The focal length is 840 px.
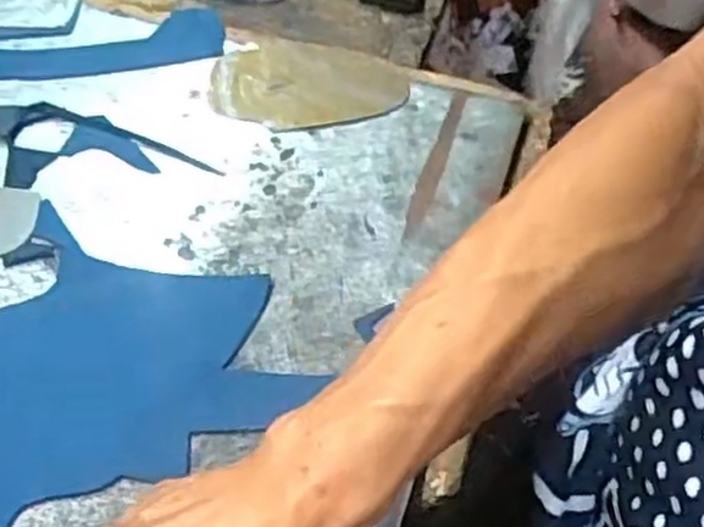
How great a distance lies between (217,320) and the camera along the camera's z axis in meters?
0.50

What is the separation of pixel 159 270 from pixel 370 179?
0.506 ft

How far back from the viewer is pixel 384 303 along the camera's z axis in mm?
512

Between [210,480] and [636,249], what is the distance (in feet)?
0.64

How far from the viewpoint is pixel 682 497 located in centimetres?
32.1

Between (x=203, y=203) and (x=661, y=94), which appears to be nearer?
(x=661, y=94)

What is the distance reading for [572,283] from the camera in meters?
0.34

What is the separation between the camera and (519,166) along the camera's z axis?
589 millimetres

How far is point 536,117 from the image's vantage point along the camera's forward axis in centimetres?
61.7

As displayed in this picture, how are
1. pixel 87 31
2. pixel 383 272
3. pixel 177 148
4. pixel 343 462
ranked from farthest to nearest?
pixel 87 31 → pixel 177 148 → pixel 383 272 → pixel 343 462

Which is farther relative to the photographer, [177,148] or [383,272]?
[177,148]

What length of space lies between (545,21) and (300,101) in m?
0.60

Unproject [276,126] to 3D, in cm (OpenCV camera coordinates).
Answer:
(-5.5, -9.8, 59.7)

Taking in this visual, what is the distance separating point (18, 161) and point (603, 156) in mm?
395

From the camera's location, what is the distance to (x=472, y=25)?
118.2 cm

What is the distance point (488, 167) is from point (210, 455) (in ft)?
0.88

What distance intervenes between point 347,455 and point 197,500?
0.214 feet

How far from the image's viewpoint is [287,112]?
60.8 cm

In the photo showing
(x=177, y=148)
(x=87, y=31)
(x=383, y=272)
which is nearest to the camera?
(x=383, y=272)

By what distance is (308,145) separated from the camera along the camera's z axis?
587mm

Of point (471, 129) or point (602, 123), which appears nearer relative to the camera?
point (602, 123)

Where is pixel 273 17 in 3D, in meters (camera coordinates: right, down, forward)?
(-0.067, -0.209, 0.707)

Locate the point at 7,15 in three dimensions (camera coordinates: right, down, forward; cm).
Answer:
(-27.3, -19.7, 64.7)
